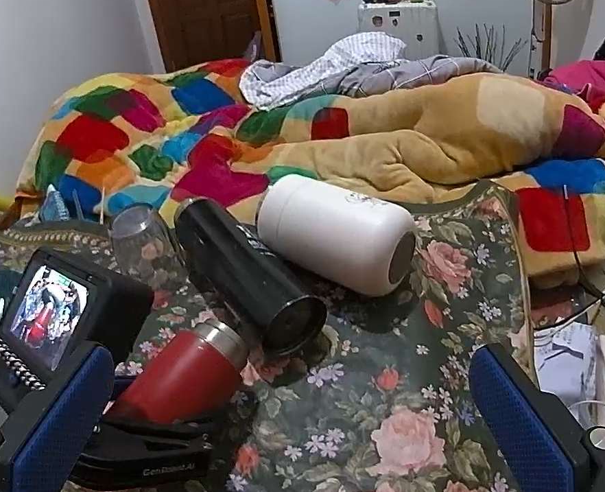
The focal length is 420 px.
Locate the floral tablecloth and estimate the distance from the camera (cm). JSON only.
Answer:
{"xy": [370, 394], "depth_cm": 31.6}

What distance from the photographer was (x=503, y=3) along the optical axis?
1771 mm

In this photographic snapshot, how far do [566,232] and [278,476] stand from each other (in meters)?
0.52

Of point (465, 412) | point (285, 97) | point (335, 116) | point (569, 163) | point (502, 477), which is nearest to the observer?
point (502, 477)

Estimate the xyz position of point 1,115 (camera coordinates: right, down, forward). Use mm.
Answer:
(-1293, -552, 1429)

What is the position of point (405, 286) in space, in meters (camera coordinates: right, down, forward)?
(0.097, 0.039, 0.393)

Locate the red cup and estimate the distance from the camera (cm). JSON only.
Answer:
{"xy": [184, 377], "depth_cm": 26.8}

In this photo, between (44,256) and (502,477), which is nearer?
(44,256)

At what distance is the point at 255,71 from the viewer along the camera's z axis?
1118 mm

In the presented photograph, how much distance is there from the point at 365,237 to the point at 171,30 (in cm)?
293.8

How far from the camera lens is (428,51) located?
1.71 meters

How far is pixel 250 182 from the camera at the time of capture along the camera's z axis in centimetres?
76.6

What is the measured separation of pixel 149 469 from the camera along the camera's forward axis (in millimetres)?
178

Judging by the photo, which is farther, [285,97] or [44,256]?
[285,97]

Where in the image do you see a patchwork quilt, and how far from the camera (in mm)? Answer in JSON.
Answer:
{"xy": [178, 133], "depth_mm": 1008}

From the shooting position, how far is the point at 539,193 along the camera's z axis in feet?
1.88

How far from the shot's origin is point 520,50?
1.84 m

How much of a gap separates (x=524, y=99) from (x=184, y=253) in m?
0.60

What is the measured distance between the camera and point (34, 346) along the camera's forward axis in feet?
0.56

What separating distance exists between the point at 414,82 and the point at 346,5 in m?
1.45
